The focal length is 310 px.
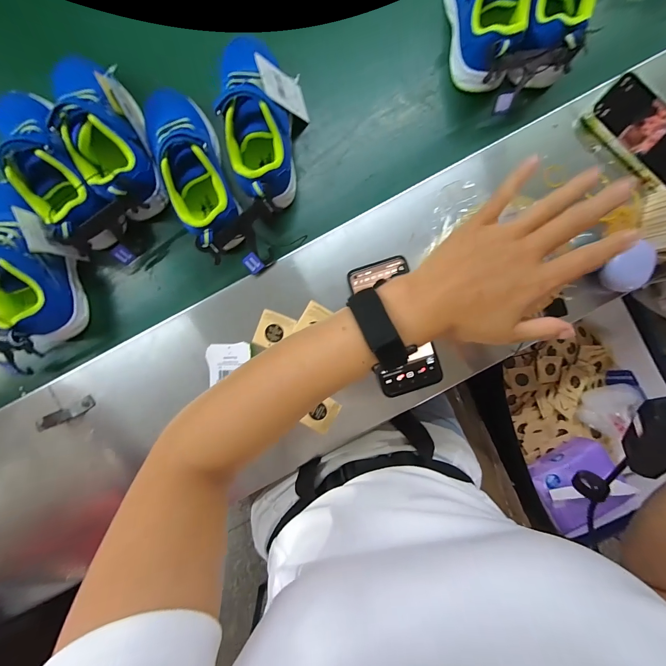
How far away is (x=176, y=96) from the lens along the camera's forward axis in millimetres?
377

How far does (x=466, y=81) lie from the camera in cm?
39.0

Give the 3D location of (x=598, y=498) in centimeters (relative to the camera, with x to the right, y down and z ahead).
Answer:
(25.0, 15.5, 28.8)

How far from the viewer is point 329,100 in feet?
1.336

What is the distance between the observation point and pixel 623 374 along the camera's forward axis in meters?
0.576

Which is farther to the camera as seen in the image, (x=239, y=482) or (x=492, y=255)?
(x=239, y=482)

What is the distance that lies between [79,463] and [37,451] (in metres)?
0.079

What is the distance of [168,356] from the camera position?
40.1 cm

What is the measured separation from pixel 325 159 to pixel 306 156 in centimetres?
2.5

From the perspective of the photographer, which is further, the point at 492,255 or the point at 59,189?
the point at 59,189

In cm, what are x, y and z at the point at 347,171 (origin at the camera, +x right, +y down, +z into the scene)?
(1.8, -21.0, 40.0)

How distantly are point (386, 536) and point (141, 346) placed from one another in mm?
345

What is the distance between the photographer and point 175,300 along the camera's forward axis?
430 mm

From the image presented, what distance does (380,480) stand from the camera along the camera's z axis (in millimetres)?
304

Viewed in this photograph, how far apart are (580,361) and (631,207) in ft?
1.068

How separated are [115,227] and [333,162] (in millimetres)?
277

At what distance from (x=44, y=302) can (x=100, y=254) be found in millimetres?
95

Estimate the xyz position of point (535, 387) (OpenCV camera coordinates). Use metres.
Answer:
(0.374, 0.100, 0.566)

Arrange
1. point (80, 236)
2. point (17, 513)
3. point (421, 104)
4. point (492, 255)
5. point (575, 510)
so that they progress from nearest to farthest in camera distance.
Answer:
point (492, 255), point (80, 236), point (421, 104), point (575, 510), point (17, 513)

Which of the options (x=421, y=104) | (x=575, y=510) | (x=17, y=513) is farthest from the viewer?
(x=17, y=513)

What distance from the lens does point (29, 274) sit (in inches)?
13.60

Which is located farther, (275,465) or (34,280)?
(275,465)

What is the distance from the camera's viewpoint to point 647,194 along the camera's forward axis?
14.86 inches
